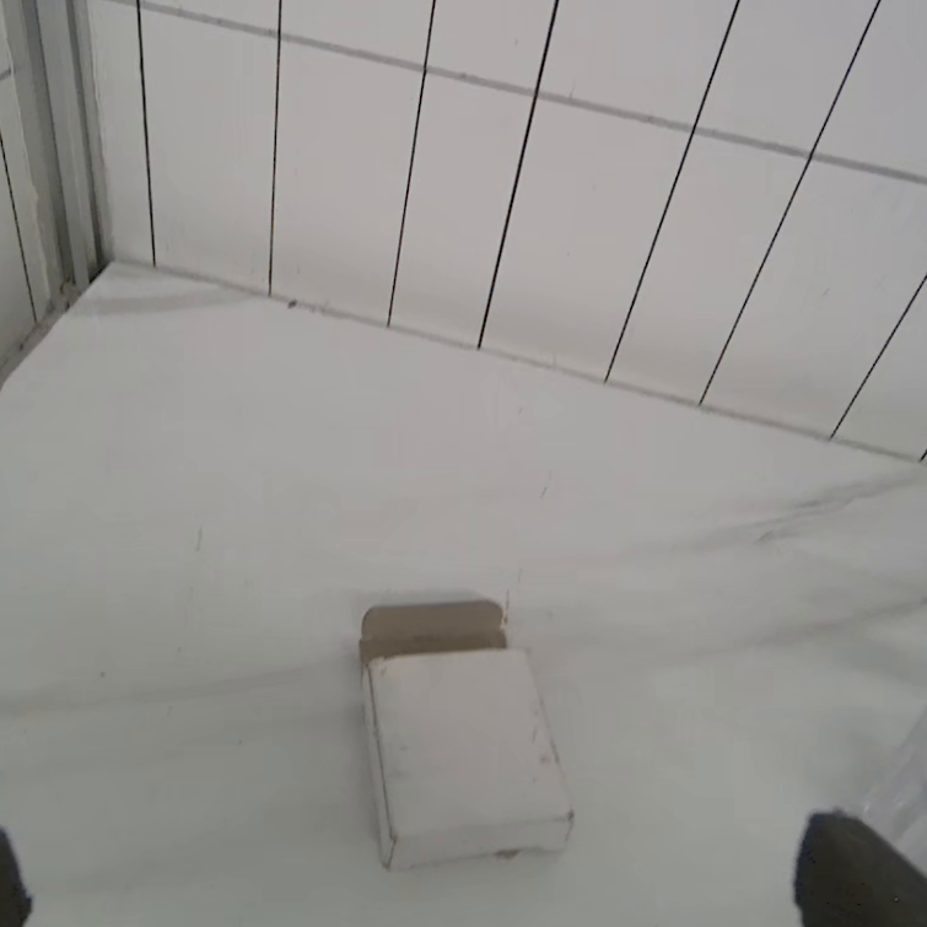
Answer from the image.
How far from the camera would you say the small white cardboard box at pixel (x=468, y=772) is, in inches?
approx. 10.6 in
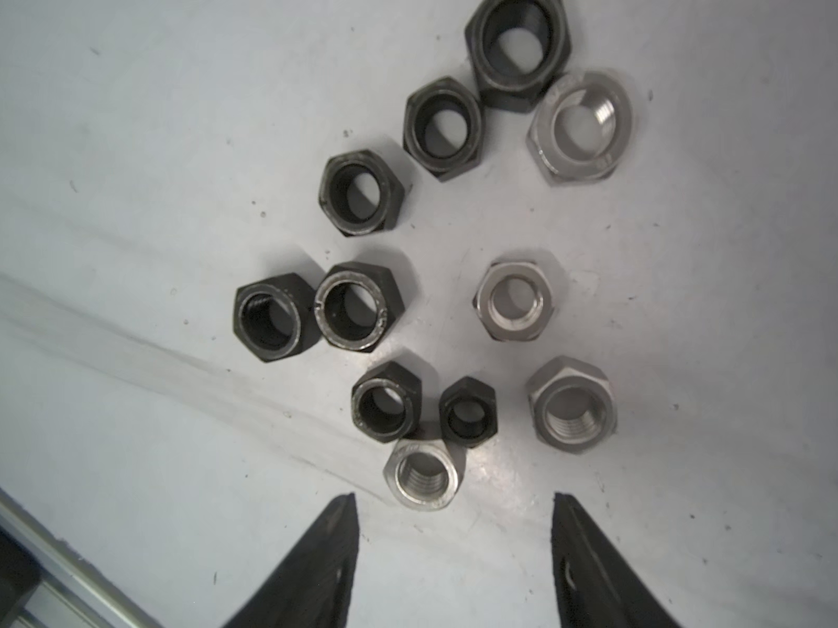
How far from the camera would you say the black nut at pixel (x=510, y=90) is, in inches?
approx. 3.4 in
